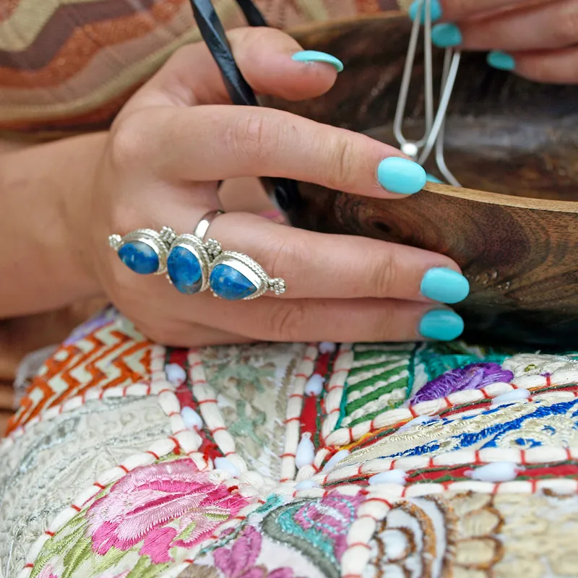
Is it the white bead at x=495, y=472 or the oval blue stone at x=184, y=270 that's closer to the camera? -> white bead
In this picture, how far from the camera is the spot at pixel x=3, y=80? [m] Just the number. -> 0.398
In this picture, how far from the camera is the spot at pixel x=159, y=175? [m] Just the number. -> 0.306
If you stretched a string from the white bead at x=495, y=472 straight to the oval blue stone at x=184, y=270, how long would it be? [m] Just the number. -> 0.127
Q: distance between the spot at pixel x=143, y=436 and the spot at pixel x=425, y=319? [m] Just the number. -> 0.102
I want to know how far the spot at pixel x=425, y=319 is from the camera. [m] Just the number. -> 0.299
Along the viewing direction, how far away is the spot at pixel x=143, y=436? [m] Just the number. -> 0.291
